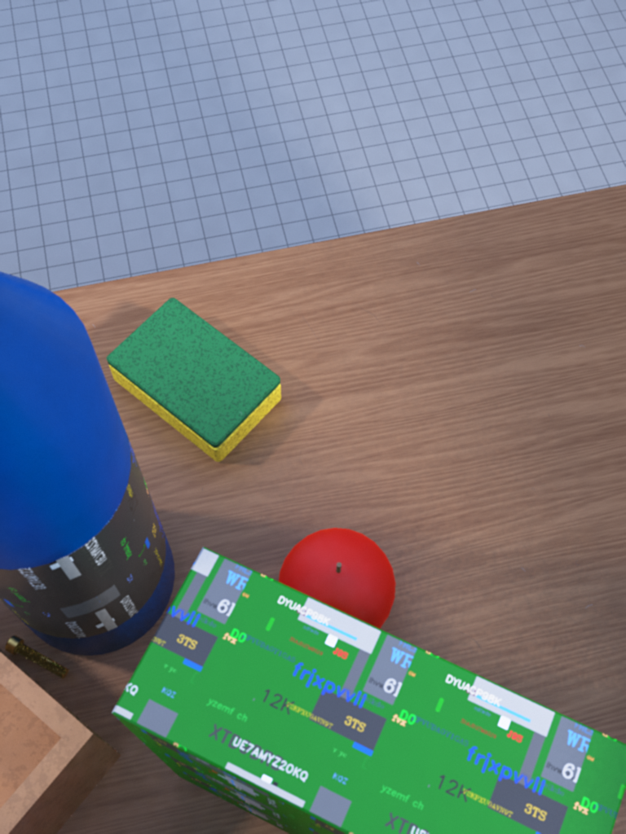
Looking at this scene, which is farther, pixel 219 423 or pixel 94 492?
pixel 219 423

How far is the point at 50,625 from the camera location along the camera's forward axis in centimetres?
46.4

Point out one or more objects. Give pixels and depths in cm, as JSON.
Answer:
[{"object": "sponge", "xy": [195, 378], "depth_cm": 56.8}]

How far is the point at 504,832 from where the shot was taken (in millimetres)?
304

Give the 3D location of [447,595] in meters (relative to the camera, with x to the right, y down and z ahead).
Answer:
(0.075, 0.100, 0.539)

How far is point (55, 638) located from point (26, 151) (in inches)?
46.88

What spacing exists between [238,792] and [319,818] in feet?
0.277

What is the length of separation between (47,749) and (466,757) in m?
0.269

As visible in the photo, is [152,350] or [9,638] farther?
[152,350]

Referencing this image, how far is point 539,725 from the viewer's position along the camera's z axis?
31.9 centimetres

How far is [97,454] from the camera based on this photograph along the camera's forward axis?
35.2cm

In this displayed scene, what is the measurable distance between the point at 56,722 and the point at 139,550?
0.276ft

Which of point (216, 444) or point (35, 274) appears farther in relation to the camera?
point (35, 274)

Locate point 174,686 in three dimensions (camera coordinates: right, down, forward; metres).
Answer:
(-0.046, 0.090, 0.323)

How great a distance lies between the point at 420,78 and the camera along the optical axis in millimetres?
1586

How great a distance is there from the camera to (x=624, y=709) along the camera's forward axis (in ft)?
1.682

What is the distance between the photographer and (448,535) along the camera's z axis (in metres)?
0.555

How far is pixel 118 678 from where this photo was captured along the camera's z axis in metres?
0.517
